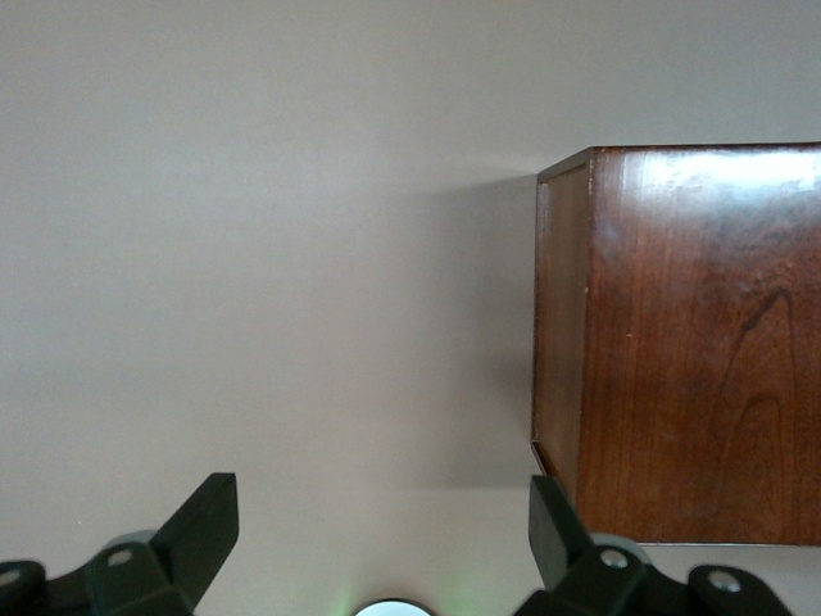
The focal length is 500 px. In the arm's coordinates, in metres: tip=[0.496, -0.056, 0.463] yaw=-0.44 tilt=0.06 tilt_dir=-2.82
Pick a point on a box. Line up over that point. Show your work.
Box: at (693, 348)
Going straight down, the gripper lands at: (424, 313)
Offset right in the image ≈ 0.228 m
Offset up in the image ≈ -0.003 m
Image right, in the arm's axes = (cos(yaw), sin(yaw)) = (cos(-0.44), sin(-0.44)) = (0.905, -0.426)
Image up, in the arm's axes = (-sin(yaw), cos(yaw)) = (0.426, 0.905)
Move = offset right · image right + offset up · image up = 0.228 · (0.905, -0.426) + (-0.003) · (0.426, 0.905) = (0.205, -0.100) m
Target = tip + move = (0.496, -0.056) + (0.205, -0.100) = (0.701, -0.156) m
Distance to move = √(0.205² + (-0.100)²) = 0.228 m
Lined up before the move (within 0.02 m)? 0.228 ≥ 0.02, so no
